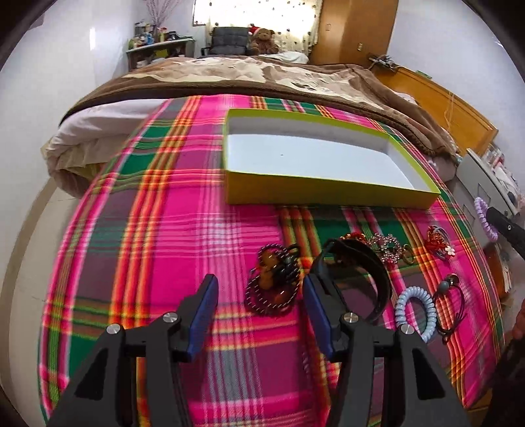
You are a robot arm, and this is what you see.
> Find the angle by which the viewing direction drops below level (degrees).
approx. 49 deg
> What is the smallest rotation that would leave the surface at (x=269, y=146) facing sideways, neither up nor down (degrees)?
approx. 89 deg
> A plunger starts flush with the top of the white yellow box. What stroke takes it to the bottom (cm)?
approx. 3.1 cm
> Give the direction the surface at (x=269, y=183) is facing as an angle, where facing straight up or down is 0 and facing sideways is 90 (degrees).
approx. 88 deg
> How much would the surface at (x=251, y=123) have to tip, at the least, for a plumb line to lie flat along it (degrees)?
approx. 18 deg
